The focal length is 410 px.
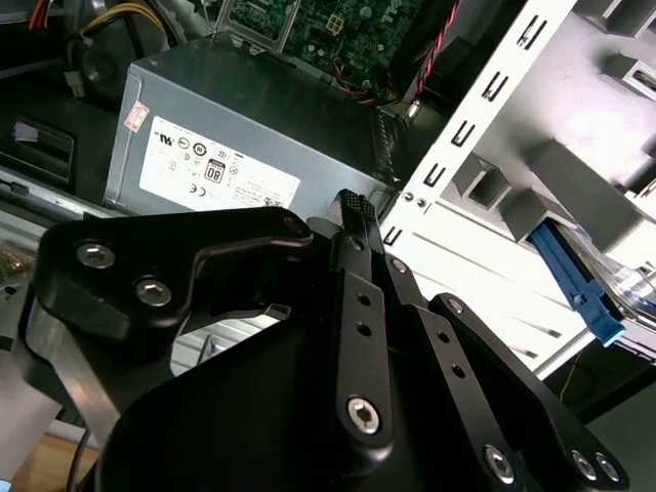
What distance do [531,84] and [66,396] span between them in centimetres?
35.6

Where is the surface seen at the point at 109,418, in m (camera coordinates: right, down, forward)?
(-0.034, 0.028, 0.063)

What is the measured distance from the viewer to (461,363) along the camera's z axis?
8.8 cm

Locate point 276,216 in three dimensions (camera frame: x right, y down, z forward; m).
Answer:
(-0.014, -0.008, 0.114)

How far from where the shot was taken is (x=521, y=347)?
0.484 m

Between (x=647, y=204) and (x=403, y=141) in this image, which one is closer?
(x=403, y=141)

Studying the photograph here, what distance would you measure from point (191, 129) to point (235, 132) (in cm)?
2.2

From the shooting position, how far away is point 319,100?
26.9 cm

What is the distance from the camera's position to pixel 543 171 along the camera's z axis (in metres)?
0.334

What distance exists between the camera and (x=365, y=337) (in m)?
0.081

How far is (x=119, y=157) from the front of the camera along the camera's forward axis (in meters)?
0.207

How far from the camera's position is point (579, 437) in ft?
0.278

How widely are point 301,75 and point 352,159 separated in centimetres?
12.4

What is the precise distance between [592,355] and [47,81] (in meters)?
1.852

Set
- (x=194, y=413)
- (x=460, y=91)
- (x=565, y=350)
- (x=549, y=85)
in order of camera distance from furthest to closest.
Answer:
(x=565, y=350) → (x=549, y=85) → (x=460, y=91) → (x=194, y=413)

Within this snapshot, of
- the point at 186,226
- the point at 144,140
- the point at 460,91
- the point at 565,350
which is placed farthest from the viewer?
the point at 565,350

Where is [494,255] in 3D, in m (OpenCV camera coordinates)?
(0.172, 0.012, 0.414)

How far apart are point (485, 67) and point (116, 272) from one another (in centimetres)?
15.3

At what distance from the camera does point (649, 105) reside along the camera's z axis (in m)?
0.319

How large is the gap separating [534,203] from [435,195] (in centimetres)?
20.5

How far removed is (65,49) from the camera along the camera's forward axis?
0.308 m

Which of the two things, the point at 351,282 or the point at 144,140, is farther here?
the point at 144,140

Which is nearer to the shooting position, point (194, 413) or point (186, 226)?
point (194, 413)
